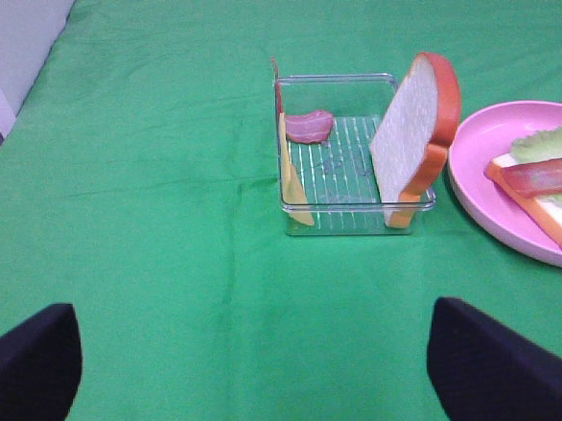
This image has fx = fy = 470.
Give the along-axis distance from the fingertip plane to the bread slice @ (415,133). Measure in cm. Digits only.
29.0

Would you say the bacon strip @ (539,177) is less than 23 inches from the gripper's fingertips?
Yes.

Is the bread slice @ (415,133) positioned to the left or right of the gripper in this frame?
right

